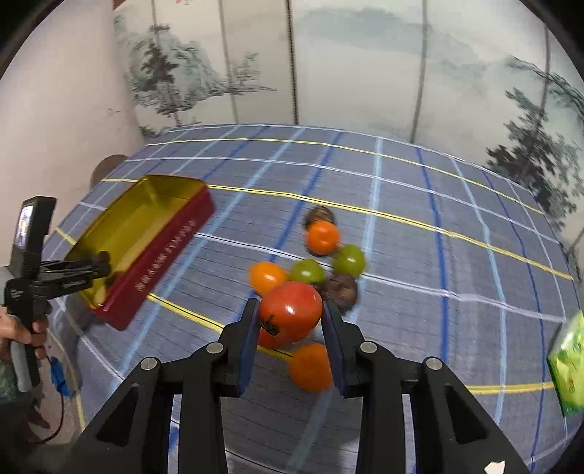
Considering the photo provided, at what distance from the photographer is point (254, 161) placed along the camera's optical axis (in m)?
0.425

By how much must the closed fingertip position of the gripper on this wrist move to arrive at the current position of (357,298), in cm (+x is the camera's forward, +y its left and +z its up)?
(7.4, -6.3, -1.3)

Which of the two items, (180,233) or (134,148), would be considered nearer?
(180,233)

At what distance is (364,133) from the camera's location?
0.514 metres

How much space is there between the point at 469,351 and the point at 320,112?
0.922 m

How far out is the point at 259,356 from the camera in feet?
0.609

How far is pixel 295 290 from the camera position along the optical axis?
111 mm

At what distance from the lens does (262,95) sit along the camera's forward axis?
0.888 meters

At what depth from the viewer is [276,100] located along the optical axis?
852mm

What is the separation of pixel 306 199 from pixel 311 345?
22.2 cm

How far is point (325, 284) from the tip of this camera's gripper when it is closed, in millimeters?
80

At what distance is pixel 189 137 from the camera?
0.588 m

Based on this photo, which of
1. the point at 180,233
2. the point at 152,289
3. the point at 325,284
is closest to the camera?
the point at 325,284

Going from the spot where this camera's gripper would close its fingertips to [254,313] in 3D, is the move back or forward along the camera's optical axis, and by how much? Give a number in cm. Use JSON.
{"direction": "back", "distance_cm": 2.8}

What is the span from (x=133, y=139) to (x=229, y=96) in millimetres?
1047

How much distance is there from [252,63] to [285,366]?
45.41 inches

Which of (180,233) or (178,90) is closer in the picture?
(180,233)

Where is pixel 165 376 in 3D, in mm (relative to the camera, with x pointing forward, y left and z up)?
(61, 44, -46)

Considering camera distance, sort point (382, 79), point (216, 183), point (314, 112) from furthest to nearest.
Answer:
point (314, 112)
point (382, 79)
point (216, 183)

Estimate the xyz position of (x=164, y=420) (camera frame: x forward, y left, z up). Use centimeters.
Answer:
(4.7, 4.1, -5.6)

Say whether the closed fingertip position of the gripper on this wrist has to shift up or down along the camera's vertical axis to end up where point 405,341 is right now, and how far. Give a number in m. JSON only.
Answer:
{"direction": "down", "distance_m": 0.054}

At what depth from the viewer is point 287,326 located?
103 millimetres

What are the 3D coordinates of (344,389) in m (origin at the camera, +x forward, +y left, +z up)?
(0.062, -0.018, -0.047)

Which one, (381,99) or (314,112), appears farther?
(314,112)

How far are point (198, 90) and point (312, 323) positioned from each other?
146.9 cm

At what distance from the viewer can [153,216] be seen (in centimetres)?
33.2

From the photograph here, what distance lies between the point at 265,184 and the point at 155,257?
214 mm
